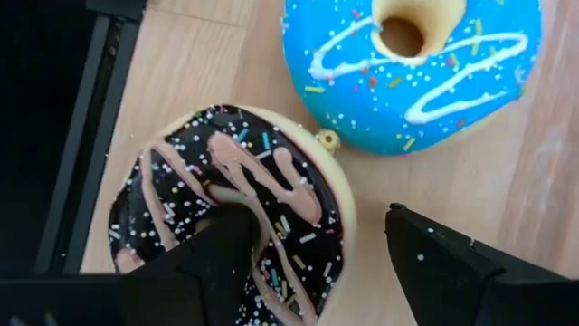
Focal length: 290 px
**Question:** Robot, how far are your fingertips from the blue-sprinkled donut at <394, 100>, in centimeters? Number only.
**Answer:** 4.8

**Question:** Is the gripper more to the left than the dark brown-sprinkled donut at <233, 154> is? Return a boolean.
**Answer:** false

